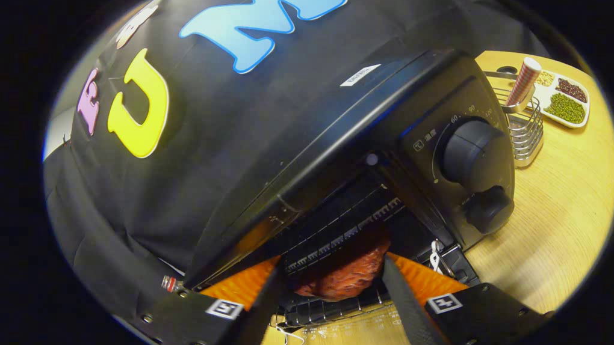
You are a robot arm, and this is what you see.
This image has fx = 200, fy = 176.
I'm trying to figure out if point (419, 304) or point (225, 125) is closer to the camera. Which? point (419, 304)
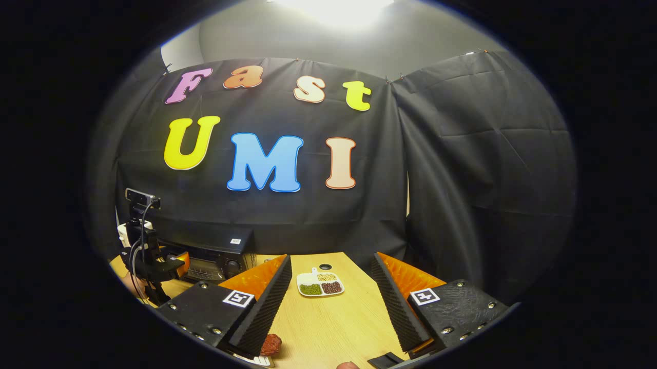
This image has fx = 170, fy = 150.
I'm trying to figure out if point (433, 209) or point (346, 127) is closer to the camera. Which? point (433, 209)
